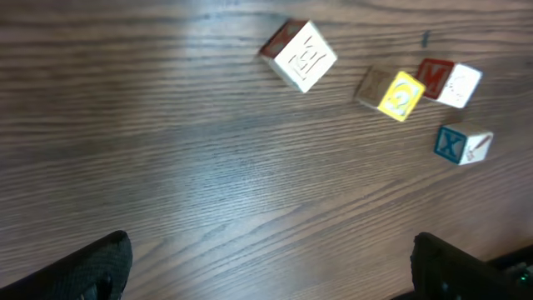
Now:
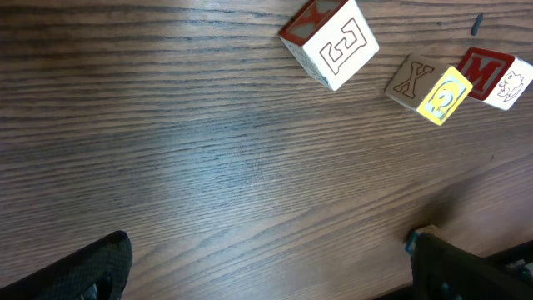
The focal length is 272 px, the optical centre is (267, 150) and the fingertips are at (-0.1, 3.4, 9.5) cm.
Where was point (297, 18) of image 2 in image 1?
[273, 40]
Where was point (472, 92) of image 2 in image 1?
[428, 93]
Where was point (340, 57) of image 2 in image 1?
[305, 65]
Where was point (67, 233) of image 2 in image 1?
[90, 224]
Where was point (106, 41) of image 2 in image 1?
[127, 63]
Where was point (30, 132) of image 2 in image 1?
[67, 135]
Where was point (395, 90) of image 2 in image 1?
[362, 94]
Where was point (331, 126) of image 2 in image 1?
[311, 127]
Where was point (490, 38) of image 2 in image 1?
[439, 50]
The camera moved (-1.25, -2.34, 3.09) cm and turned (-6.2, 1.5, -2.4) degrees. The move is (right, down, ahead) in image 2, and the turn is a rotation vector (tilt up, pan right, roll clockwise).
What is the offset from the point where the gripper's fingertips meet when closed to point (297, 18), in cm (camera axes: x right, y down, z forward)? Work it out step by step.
Match in image 1: (273, 40)
Lens distortion: small
With the camera's turn undone = (273, 40) rotated by (6.2, -1.5, 2.4) degrees = (271, 4)
Disparity in x = 271 - 297 = -26 px
Pixels from centre = 271 - 267 = 4 px
Depth = (focal length * move right - pixels from centre * move ahead) / disparity = (272 * (-1.25) - 4 * 3.09) / (-26) = (-340 - 12.36) / (-26) = -352.36 / (-26) = 13.6 cm
Right of the camera = (x - centre x) * depth / focal length = (297 - 267) * 13.6 / 272 = 1.5 cm
Down from the camera = (y - centre y) * depth / focal length = (18 - 150) * 13.6 / 272 = -6.6 cm
From the fingertips = (right, down, depth) - fingertips = (1.5, -6.6, 13.6) - (-0.1, 3.4, 9.5) = (1.6, -10.0, 4.1) cm
Between the fingers? no
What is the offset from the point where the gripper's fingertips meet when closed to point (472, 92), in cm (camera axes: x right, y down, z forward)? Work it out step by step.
Match in image 1: (428, 93)
Lens distortion: small
With the camera's turn undone = (428, 93) rotated by (6.2, -1.5, 2.4) degrees = (426, 69)
Disparity in x = 426 - 472 = -46 px
Pixels from centre = 426 - 267 = 159 px
Depth = (focal length * move right - pixels from centre * move ahead) / disparity = (272 * (-1.25) - 159 * 3.09) / (-46) = (-340 - 491.31) / (-46) = -831.31 / (-46) = 18.1 cm
Right of the camera ~ 13.9 cm
Down from the camera ~ -4.0 cm
From the fingertips = (right, down, depth) - fingertips = (13.9, -4.0, 18.1) - (-0.1, 3.4, 9.5) = (14.0, -7.4, 8.6) cm
Between the fingers? no
